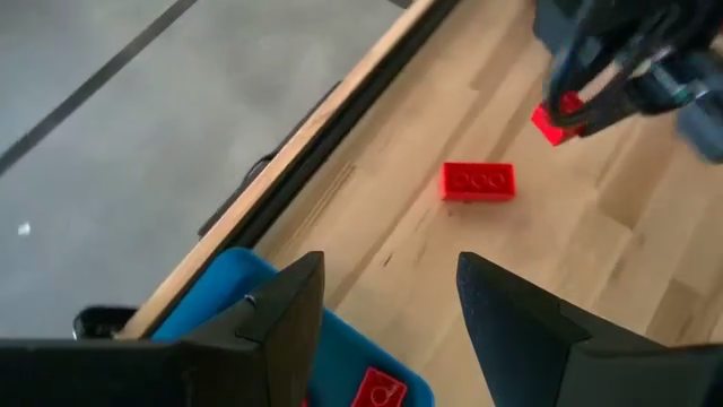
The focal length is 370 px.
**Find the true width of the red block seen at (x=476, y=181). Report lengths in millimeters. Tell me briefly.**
About 35 mm.

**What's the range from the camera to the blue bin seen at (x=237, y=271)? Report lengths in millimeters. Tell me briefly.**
I'd estimate 304 mm.

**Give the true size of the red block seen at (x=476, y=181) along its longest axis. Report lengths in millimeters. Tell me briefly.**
My estimate is 67 mm.

